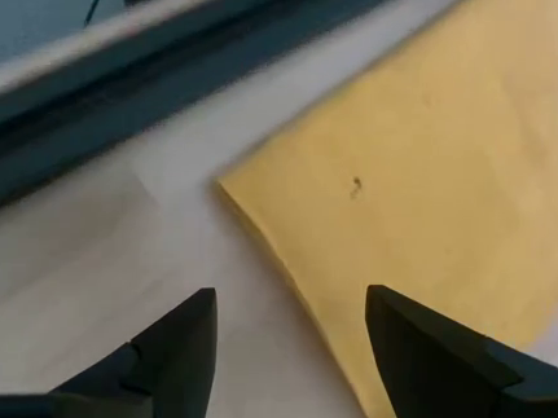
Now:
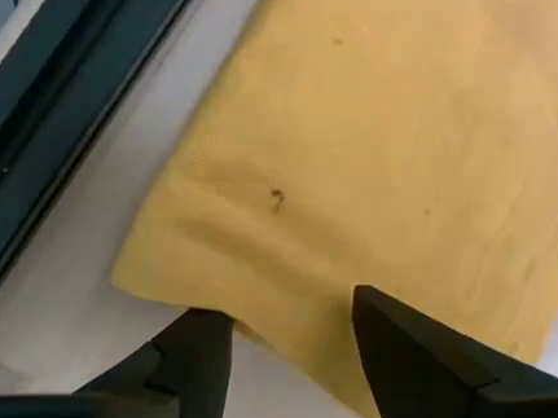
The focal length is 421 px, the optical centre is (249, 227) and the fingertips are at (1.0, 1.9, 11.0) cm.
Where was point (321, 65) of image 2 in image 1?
[413, 110]
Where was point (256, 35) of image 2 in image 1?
[377, 72]
